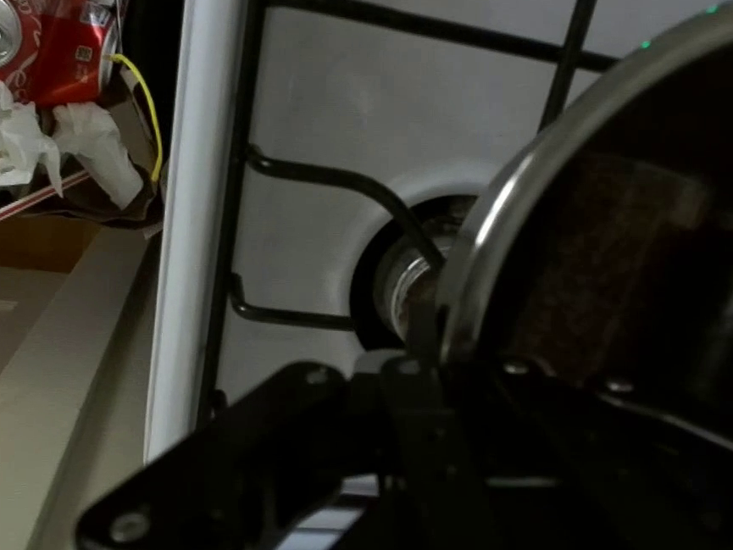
Would you say the stovetop at (381, 94) sits under 500 millimetres away from the camera? Return a boolean. Answer: true
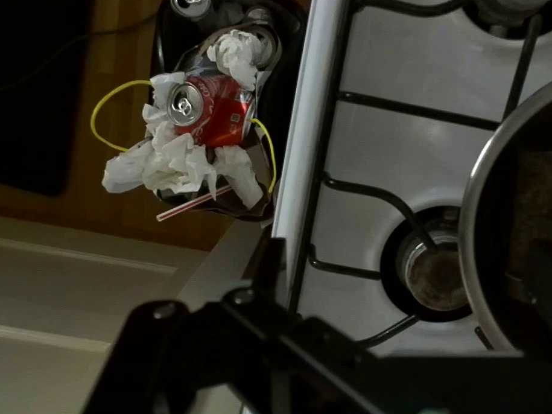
Would you say the brown-filled cylindrical jar at (549, 204) sits under 190 millimetres away from the camera? Return a boolean. Answer: false
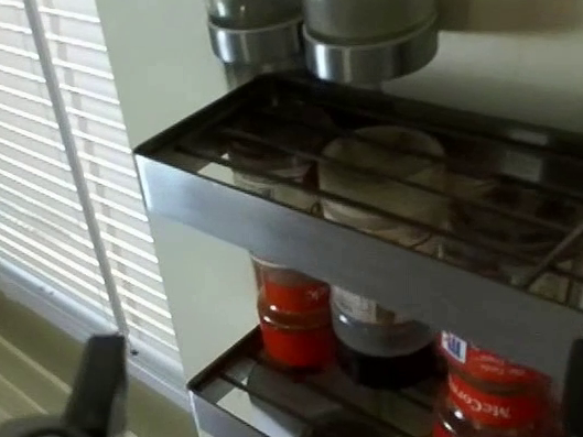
Would you say the spot at pixel (186, 205) sits under 370 millimetres away from the camera? Return a boolean. Answer: true
